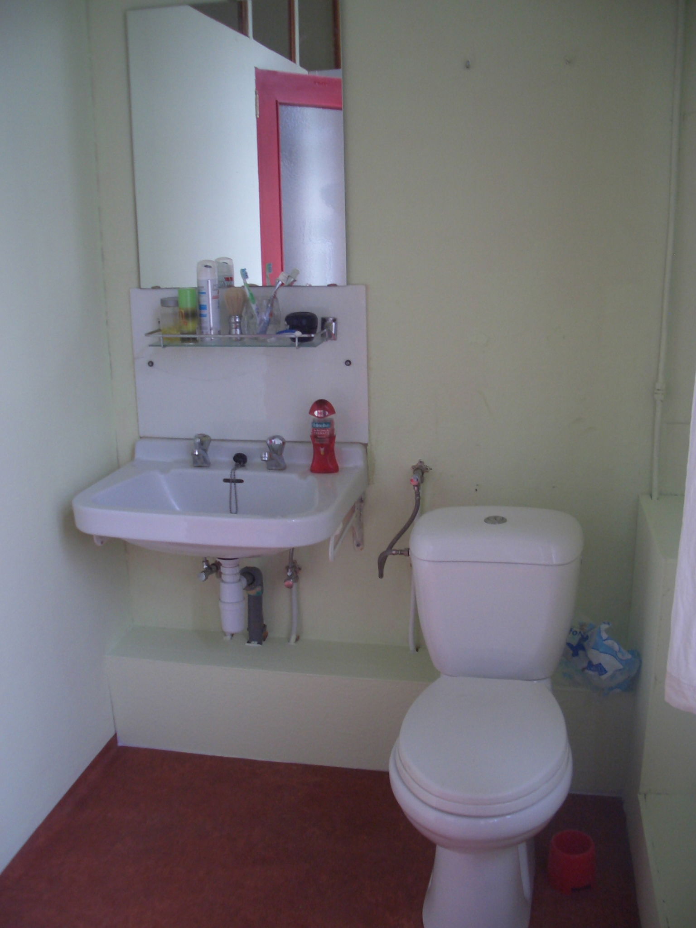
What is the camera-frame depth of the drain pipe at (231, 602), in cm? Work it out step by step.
Edges: (227, 559), (229, 637)
True size parallel to the image plane ≈ 21.0 cm
Size in the image = √((229 - 227)² + (637 - 559)²) = 78 px
Focal length ≈ 940 px
Distance from the camera = focal length × true size / size in the image = 940 × 21.0 / 78 = 253.1 cm
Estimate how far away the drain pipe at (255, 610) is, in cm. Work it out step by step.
Edges: (250, 566), (259, 645)
True size parallel to the image plane ≈ 22.4 cm
Size in the image = √((259 - 250)² + (645 - 566)²) = 80 px
Distance from the camera = focal length × true size / size in the image = 940 × 22.4 / 80 = 263.2 cm
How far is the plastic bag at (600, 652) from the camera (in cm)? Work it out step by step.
Edges: (561, 661), (640, 660)
True size parallel to the image plane ≈ 20.5 cm
Size in the image = √((640 - 561)² + (661 - 660)²) = 79 px
Distance from the camera = focal length × true size / size in the image = 940 × 20.5 / 79 = 243.9 cm
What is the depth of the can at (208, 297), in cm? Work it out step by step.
Edges: (206, 259), (211, 336)
True size parallel to the image plane ≈ 20.0 cm
Size in the image = √((211 - 206)² + (336 - 259)²) = 77 px
Distance from the camera = focal length × true size / size in the image = 940 × 20.0 / 77 = 244.2 cm
